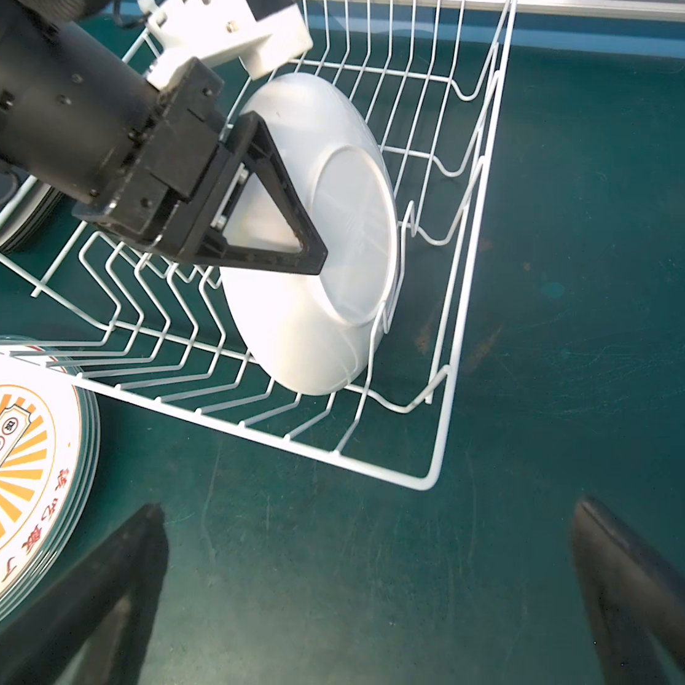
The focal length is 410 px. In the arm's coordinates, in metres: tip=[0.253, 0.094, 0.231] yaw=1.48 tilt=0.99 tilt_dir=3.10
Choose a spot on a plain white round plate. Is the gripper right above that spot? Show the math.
Plain white round plate: pixel (327, 305)
Spot straight below the gripper: (381, 530)
Error right in the image ≈ -0.024 m
Error up in the image ≈ 0.107 m
Image right, in the arm's axes = (cos(yaw), sin(yaw)) = (cos(1.48), sin(1.48)) = (0.091, 0.996)
Image up, in the arm's axes = (-sin(yaw), cos(yaw)) = (-0.996, 0.091)
Move = error right × image right + error up × image up = -0.024 × (0.091, 0.996) + 0.107 × (-0.996, 0.091) = (-0.109, -0.014) m
Goal = tip + move = (0.253, 0.094) + (-0.109, -0.014) = (0.144, 0.080) m
Length of the move = √((-0.109)² + (-0.014)²) = 0.110 m
Lined up (within 0.02 m)? 0.110 ≥ 0.02, so no
